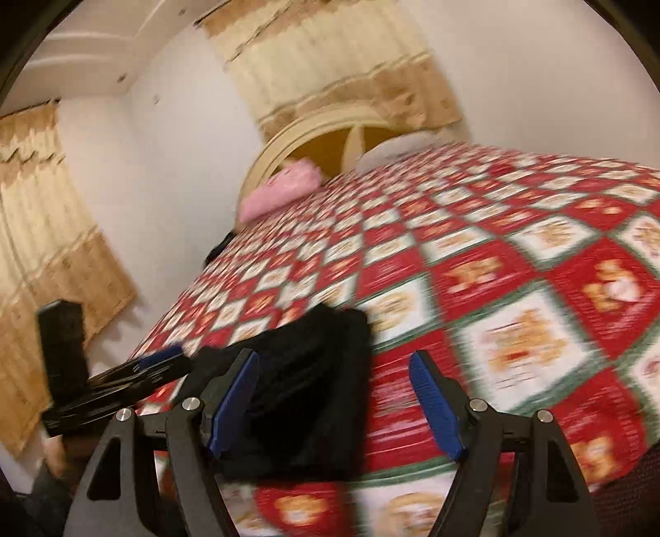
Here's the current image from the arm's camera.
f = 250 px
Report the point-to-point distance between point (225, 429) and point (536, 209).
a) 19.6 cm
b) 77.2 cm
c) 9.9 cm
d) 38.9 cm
d
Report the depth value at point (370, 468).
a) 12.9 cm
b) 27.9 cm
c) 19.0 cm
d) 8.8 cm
a
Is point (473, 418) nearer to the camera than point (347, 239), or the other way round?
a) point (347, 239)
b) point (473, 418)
b
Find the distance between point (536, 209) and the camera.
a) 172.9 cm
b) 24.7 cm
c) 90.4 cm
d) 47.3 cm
b
